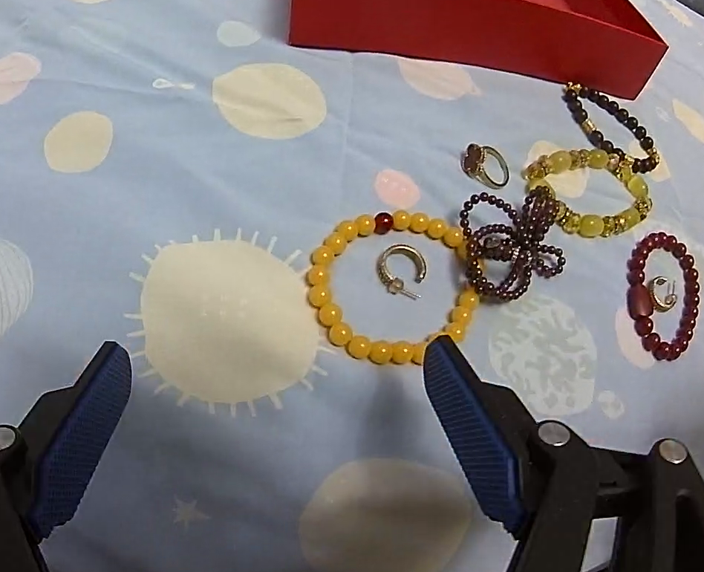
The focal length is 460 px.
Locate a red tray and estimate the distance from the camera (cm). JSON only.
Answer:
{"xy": [467, 23], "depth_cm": 20.3}

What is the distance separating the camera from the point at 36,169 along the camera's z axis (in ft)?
0.51

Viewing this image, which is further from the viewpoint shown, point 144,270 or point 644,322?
point 644,322

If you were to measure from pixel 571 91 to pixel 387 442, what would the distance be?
0.22 meters

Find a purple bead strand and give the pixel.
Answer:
(512,240)

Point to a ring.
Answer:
(483, 162)

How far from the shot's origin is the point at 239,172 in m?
0.17

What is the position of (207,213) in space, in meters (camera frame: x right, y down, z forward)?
(-0.053, -0.027, 0.162)

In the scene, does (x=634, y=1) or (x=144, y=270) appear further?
(x=634, y=1)

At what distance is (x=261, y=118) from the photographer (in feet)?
0.61

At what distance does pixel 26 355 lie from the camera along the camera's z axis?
0.12m

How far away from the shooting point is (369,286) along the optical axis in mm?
163

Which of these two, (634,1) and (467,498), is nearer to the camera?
(467,498)

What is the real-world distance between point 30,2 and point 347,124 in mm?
236

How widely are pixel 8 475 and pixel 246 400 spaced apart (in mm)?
82

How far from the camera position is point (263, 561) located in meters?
0.12

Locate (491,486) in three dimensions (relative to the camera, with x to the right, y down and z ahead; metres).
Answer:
(0.029, 0.041, 0.083)

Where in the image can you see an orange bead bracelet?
[393, 285]

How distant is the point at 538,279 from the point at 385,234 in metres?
0.07

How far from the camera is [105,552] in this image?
10.7cm

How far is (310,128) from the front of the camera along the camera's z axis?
0.19 metres
